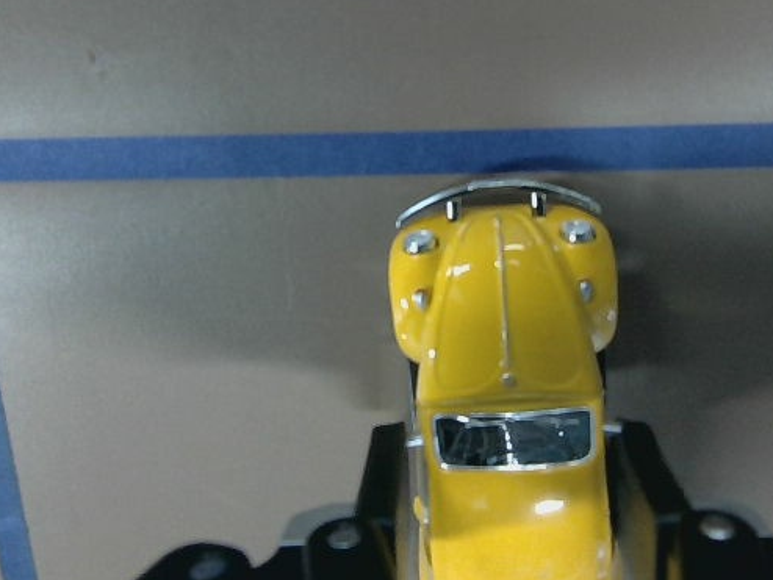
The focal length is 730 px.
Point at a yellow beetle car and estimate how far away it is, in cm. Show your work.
Position in the image: (503, 266)
Edges: (415, 381), (601, 381)
Size in the image = 601 - 415 = 186 px
Real size ~ 3.5 cm
Depth = focal length * real size / size in the image = 730 * 3.5 / 186 = 13.7 cm
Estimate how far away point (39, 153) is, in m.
0.169
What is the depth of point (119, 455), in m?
0.188
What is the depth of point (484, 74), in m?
0.162
